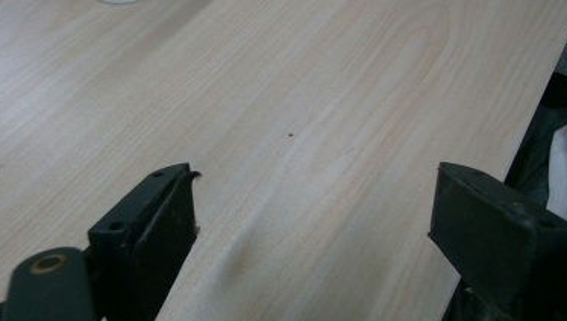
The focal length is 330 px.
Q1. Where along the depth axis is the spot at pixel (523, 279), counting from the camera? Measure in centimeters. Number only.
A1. 6.2

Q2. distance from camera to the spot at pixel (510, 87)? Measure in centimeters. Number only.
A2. 15.3

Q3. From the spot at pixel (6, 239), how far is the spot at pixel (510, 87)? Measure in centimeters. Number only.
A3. 23.1

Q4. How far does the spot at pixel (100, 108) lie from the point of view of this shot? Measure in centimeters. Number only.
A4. 16.2

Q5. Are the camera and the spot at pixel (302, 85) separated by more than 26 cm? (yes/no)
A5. no

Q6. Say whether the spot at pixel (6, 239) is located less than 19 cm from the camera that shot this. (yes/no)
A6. yes

